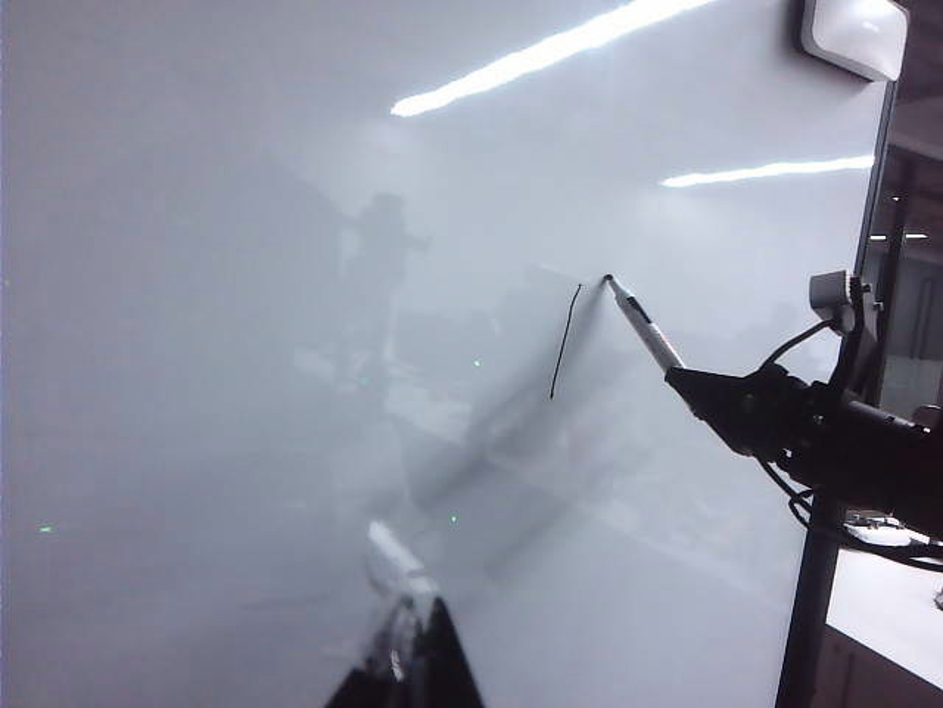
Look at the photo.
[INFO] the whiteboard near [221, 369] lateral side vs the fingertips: left
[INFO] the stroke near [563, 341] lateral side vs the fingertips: right
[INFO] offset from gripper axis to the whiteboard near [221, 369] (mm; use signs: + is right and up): [-156, -129]
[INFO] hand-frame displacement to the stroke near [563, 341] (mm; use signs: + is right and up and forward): [68, -166, 401]
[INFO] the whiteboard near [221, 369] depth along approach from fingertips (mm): 292
